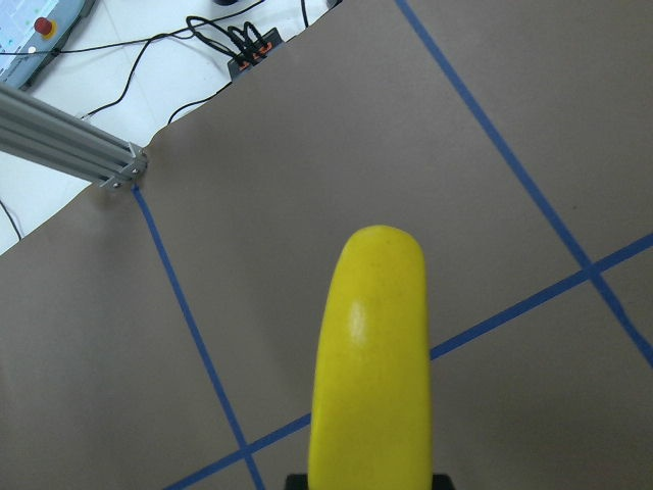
Prompt: Can you see whether the spot at pixel [3, 325] or the spot at pixel [403, 332] is farther from the camera?
Response: The spot at pixel [3, 325].

Prompt: Find the distance between the spot at pixel [48, 41] and the camera.
Response: 84.1 cm.

Prompt: The spot at pixel [48, 242] is further than the spot at pixel [440, 96] by how much?
Response: 16.0 cm.

Prompt: what's the real distance the spot at pixel [403, 332] to the spot at pixel [48, 41]
Response: 95.2 cm.

Prompt: Can you measure the spot at pixel [135, 300] to the spot at pixel [48, 242]?
Response: 17.8 cm.

Prompt: What's the depth of the spot at pixel [135, 300] in this frame?
Response: 58.9 cm.

